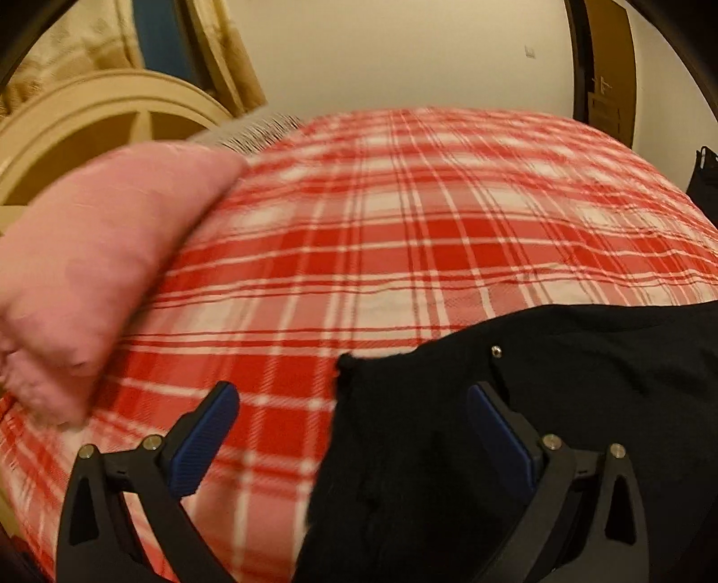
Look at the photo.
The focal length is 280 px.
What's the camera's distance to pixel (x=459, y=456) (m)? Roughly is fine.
about 0.12 m
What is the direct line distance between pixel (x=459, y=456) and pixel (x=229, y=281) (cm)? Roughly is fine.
about 26 cm
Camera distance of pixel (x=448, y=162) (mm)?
about 405 mm
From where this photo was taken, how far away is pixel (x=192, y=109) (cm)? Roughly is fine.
about 81 cm
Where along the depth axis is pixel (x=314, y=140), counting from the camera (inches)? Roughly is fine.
about 25 in
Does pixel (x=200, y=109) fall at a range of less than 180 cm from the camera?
yes
